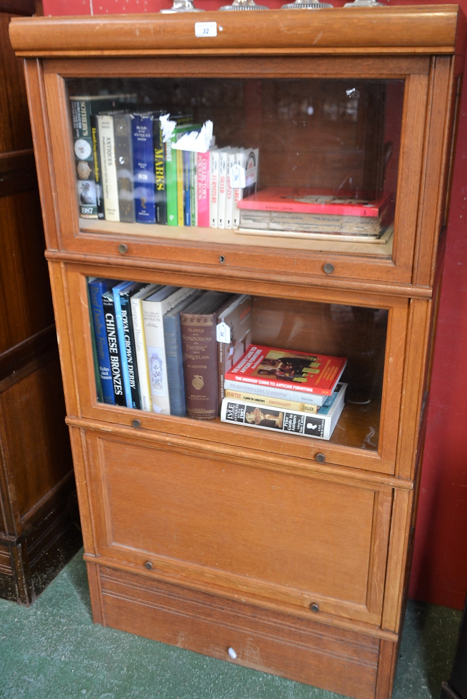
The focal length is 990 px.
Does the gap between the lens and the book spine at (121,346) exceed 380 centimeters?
no
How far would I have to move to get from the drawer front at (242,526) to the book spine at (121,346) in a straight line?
49 centimeters
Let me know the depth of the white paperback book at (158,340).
221 centimeters
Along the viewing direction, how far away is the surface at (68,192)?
211 centimeters
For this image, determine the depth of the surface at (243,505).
224 centimeters
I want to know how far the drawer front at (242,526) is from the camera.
226 centimeters
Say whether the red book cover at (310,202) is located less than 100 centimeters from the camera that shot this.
no
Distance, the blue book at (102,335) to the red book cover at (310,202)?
58 centimeters
